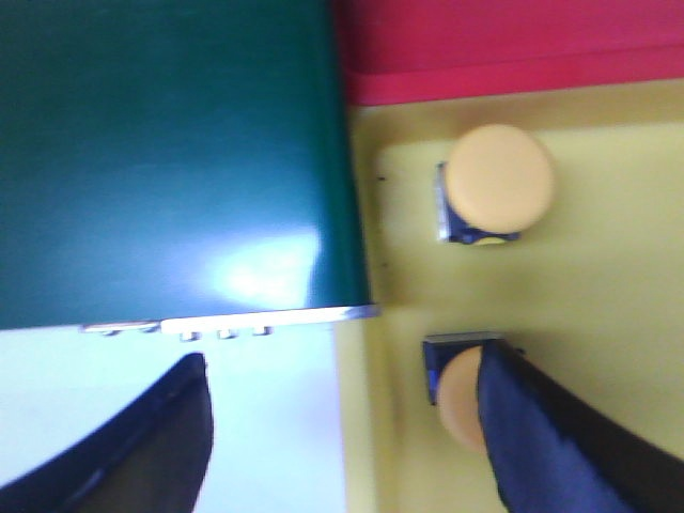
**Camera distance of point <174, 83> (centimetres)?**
20.4 cm.

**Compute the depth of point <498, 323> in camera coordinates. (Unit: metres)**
0.256 m.

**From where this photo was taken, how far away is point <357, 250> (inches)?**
7.8 in.

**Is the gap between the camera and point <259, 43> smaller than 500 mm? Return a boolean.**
True

